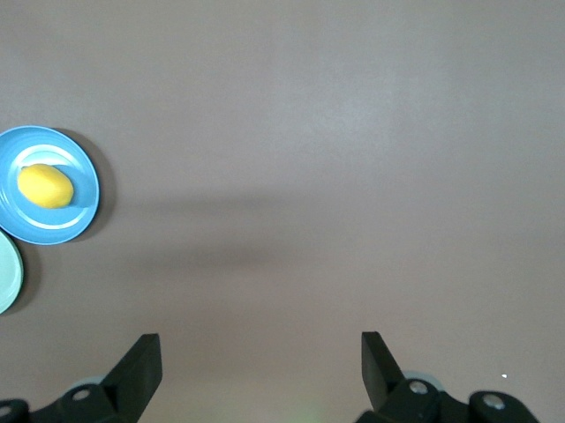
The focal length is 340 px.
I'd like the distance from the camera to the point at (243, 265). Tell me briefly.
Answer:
About 61.3 cm.
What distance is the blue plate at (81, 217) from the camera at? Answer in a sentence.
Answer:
The depth is 58.6 cm.
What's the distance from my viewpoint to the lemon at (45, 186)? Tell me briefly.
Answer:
Around 52.8 cm.
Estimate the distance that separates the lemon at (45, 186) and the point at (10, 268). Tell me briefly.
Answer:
19.8 cm or so.
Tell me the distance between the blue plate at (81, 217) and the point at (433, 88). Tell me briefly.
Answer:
Roughly 62.7 cm.
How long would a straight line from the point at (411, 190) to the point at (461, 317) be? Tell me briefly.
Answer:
25.8 cm or so.
